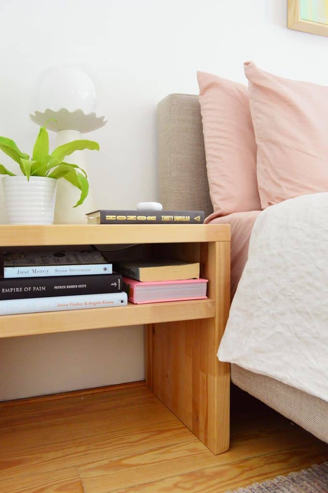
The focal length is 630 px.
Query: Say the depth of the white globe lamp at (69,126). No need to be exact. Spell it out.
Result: One thousand three hundred sixty-eight millimetres
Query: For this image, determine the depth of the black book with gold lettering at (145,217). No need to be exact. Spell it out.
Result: One thousand one hundred seventy-five millimetres
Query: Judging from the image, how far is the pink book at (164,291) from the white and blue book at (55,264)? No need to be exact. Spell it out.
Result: Two hundred fifteen millimetres
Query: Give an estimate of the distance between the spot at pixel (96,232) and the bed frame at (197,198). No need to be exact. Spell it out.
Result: Four hundred seventy-four millimetres
